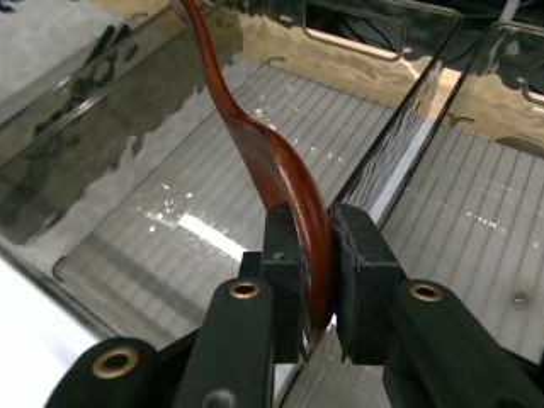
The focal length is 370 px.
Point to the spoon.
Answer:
(274, 162)

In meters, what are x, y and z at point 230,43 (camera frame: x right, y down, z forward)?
(-0.035, -0.138, 0.316)

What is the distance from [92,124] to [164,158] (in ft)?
0.225

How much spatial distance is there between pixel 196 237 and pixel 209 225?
1.2 centimetres

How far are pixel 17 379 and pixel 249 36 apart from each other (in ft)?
0.969

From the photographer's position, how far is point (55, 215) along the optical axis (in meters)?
0.219

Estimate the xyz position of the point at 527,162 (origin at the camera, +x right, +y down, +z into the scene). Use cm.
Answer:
(17.5, -2.8, 24.8)

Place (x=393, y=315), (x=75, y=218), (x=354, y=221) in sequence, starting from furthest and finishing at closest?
(x=75, y=218)
(x=354, y=221)
(x=393, y=315)

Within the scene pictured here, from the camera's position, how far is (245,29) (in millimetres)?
320

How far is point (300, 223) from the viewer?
0.285 feet

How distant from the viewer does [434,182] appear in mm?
244

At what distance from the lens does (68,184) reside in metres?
0.219

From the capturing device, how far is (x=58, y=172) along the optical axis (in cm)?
20.9

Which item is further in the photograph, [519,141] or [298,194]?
[519,141]

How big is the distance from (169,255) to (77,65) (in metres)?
0.240

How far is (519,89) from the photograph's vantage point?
0.239 m

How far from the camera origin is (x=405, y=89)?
0.924ft

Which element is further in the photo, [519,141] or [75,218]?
[519,141]
